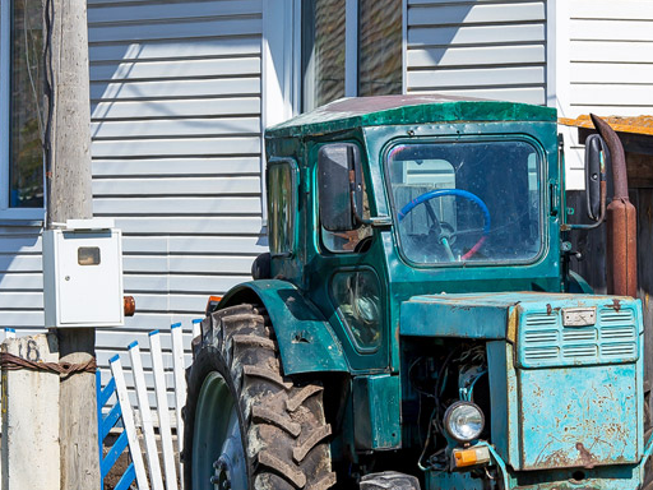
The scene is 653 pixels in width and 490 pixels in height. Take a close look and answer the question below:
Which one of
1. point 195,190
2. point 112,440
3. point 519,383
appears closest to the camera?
point 519,383

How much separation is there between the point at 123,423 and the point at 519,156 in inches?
186

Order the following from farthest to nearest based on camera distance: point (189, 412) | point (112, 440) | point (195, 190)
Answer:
point (195, 190) > point (112, 440) > point (189, 412)

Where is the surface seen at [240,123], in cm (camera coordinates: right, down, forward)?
(-56, -79, 2395)

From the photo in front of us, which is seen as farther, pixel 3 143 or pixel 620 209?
pixel 3 143

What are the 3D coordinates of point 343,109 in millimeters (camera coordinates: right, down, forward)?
(79, -625, 16917)

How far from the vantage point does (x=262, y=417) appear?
589 inches

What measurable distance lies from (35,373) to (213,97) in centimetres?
834

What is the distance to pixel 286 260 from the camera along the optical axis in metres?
17.1

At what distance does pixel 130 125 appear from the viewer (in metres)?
24.9

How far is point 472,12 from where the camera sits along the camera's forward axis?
72.6ft

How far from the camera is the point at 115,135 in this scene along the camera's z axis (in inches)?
987

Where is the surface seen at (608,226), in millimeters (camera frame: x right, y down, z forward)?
(1172, -77, 15228)

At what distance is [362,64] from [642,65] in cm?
234

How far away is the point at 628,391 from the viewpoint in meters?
14.2

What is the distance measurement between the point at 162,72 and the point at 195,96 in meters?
0.38

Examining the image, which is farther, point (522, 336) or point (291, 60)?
point (291, 60)

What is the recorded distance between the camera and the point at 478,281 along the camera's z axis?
50.4ft

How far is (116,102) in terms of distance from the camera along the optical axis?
2501cm

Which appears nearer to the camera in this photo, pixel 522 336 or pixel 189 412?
pixel 522 336

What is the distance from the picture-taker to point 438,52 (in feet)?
73.7

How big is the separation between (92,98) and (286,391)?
10.4m

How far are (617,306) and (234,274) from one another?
9.96 meters
